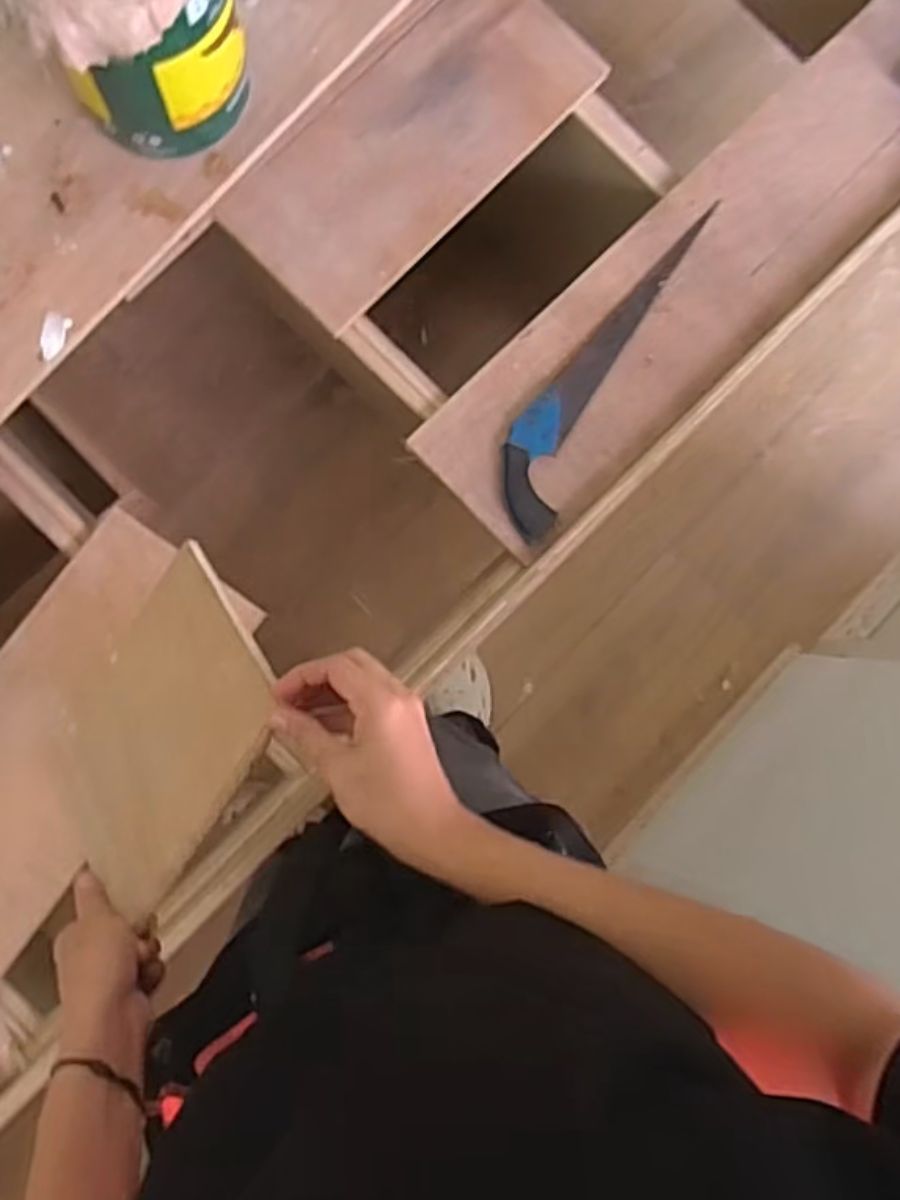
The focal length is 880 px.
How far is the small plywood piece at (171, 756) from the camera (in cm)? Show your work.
Endpoints: (190, 542), (133, 924)
Physical span ≈ 28.7 cm
Apparent span = √((190 - 133)² + (924 - 542)²) = 386 px
Depth = focal length · physical span / apparent span = 880 · 28.7 / 386 = 65.4 cm
